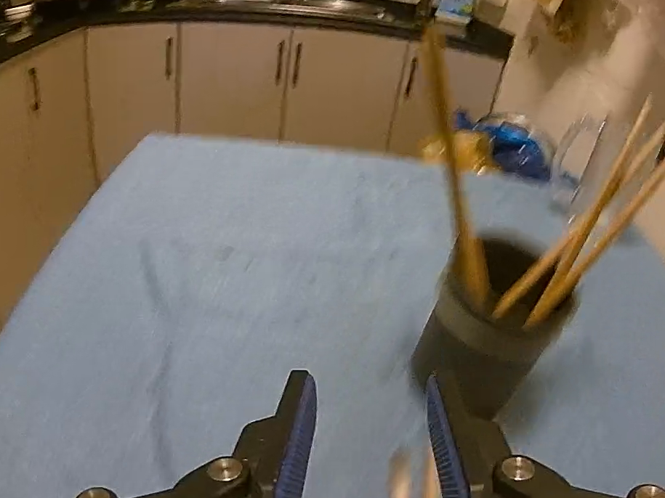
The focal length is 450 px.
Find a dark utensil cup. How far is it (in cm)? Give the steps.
Position in the image: (486, 353)
Endpoints: (438, 293), (537, 359)
Size in the image = √((537 - 438)² + (359 - 293)²) = 119 px
Real size ≈ 7.0 cm
Depth = focal length · real size / size in the image = 450 · 7.0 / 119 = 26.5 cm
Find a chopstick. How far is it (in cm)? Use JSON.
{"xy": [470, 254], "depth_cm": 24.7}
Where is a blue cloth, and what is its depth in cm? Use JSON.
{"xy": [220, 267], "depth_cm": 35.4}
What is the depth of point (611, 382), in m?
0.330
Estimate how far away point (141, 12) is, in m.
1.122
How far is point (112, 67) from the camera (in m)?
1.202
